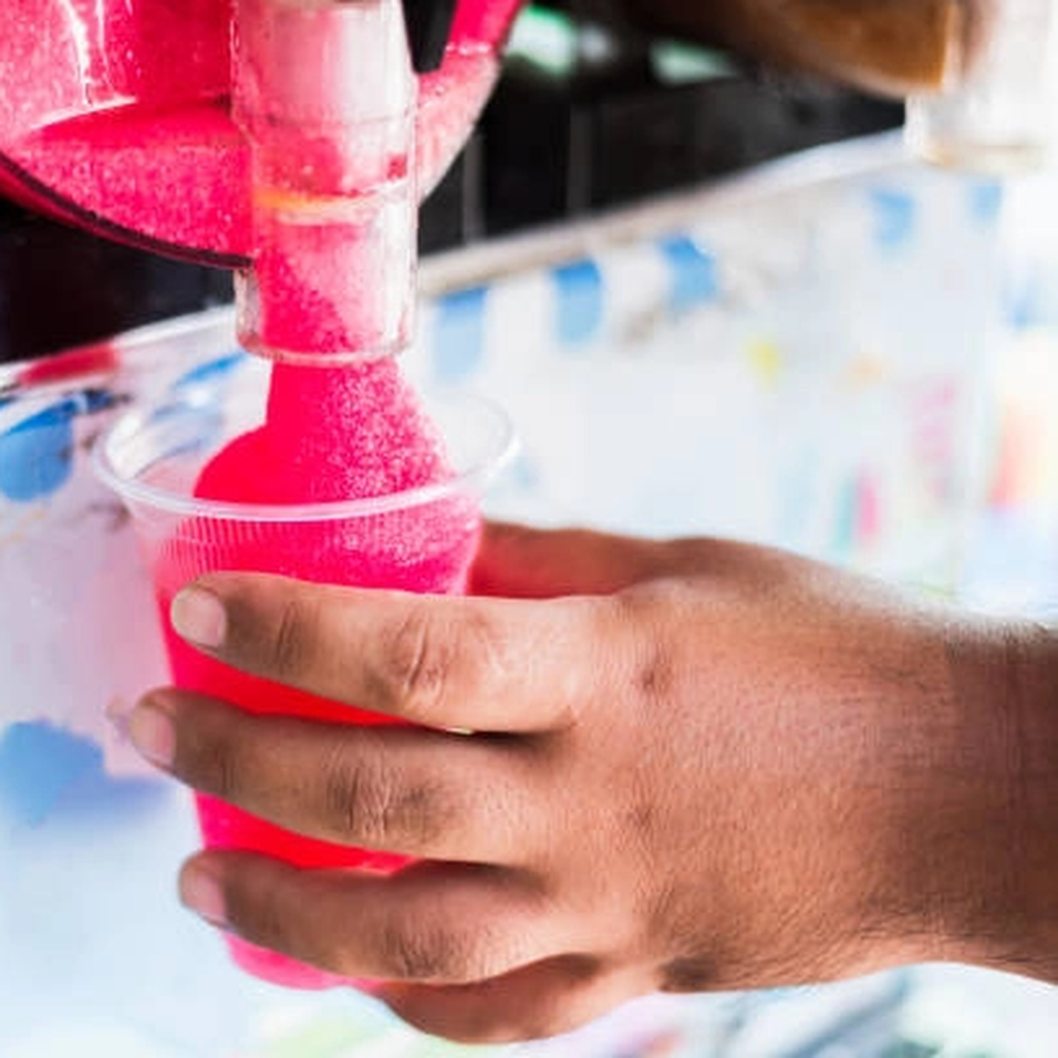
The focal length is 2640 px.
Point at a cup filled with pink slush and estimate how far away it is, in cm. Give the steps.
Position in the image: (299, 543)
Edge pixels: (242, 963), (320, 372)
Size in pixels = √((320 - 242)² + (963 - 372)²) = 596 px
Physical size ≈ 12.0 cm
Depth = focal length × physical size / size in pixels = 2640 × 12.0 / 596 = 53.2 cm
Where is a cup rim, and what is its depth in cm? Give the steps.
Position in the image: (302, 509)
Edge pixels: (94, 468), (514, 452)
Size in pixels = √((514 - 94)² + (468 - 452)²) = 420 px
Physical size ≈ 8.5 cm
Depth = focal length × physical size / size in pixels = 2640 × 8.5 / 420 = 53.4 cm
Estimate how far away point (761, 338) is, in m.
0.721
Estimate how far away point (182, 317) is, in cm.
59.4
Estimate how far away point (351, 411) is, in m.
0.519
